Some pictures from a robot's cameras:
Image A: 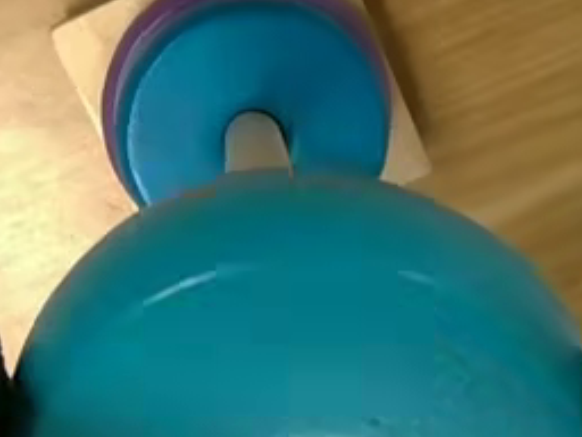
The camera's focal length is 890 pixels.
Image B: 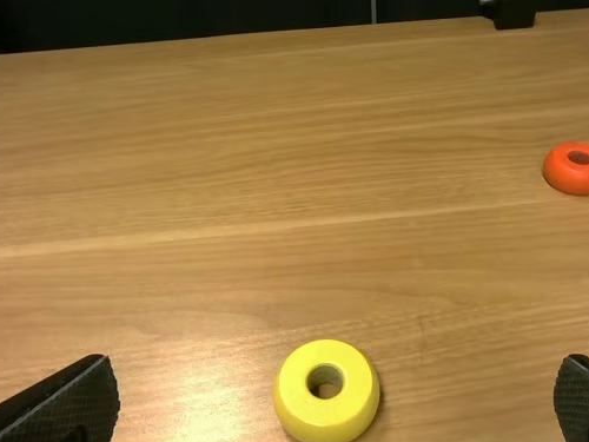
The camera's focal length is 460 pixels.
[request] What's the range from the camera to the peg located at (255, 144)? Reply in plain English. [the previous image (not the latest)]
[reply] The camera is separated from the peg located at (255, 144) by 18.9 centimetres.
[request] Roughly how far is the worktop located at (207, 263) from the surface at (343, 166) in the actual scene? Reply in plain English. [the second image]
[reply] The 3D distance between the worktop located at (207, 263) and the surface at (343, 166) comes to 13.0 centimetres.
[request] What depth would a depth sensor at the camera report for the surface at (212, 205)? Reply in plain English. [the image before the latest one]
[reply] The distance between the lens and the surface at (212, 205) is 8.6 centimetres.
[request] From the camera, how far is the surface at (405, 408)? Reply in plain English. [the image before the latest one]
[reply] From the lens, the surface at (405, 408) is about 8.4 centimetres away.
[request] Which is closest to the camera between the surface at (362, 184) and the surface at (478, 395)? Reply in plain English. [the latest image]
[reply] Depth-wise, of the surface at (362, 184) and the surface at (478, 395), the nearer is the surface at (478, 395).
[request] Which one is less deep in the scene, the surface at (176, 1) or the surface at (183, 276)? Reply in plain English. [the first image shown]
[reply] For the surface at (176, 1) versus the surface at (183, 276), closer to the camera is the surface at (183, 276).
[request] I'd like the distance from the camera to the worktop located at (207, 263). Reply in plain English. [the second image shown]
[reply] The worktop located at (207, 263) sits 29.4 centimetres from the camera.
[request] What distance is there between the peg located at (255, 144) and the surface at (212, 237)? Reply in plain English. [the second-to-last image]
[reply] The distance from the peg located at (255, 144) to the surface at (212, 237) is 10.8 centimetres.
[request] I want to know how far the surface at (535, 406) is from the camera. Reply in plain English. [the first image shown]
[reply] The surface at (535, 406) has a depth from the camera of 8.4 centimetres.
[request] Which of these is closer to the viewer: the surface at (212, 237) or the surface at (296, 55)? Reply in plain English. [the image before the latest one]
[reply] Comparing the surface at (212, 237) and the surface at (296, 55), the smaller distance from the camera belongs to the surface at (212, 237).
